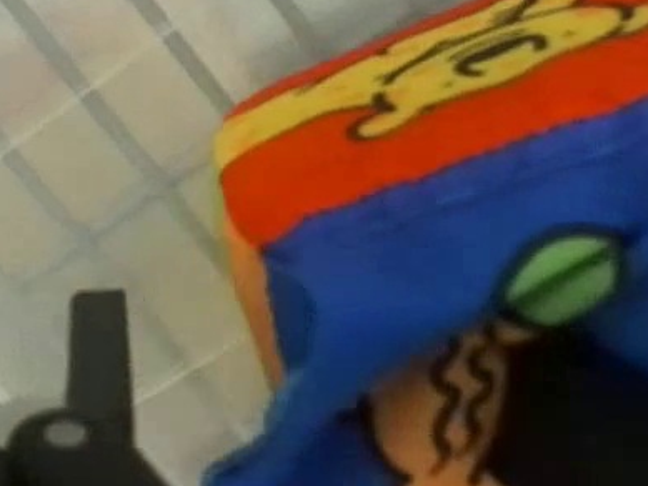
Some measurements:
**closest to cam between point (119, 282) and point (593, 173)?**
point (593, 173)

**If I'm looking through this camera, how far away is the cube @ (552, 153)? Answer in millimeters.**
141

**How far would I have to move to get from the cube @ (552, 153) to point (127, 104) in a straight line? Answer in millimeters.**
114

